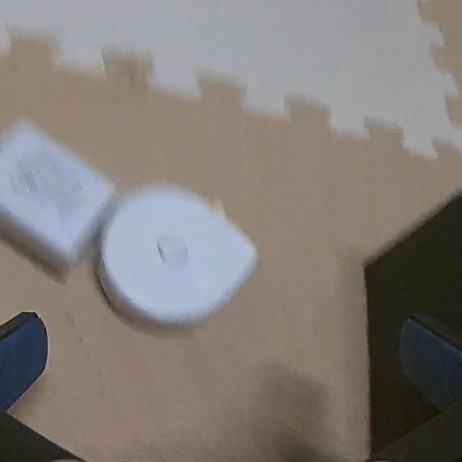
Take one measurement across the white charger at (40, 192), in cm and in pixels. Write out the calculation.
Actual span ≈ 3.9 cm
Endpoints: (8, 238), (69, 152)
Apparent span = √((69 − 8)² + (238 − 152)²) = 105 px
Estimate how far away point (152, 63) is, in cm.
25.6
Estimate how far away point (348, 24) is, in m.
0.323
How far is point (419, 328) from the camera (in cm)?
12.8
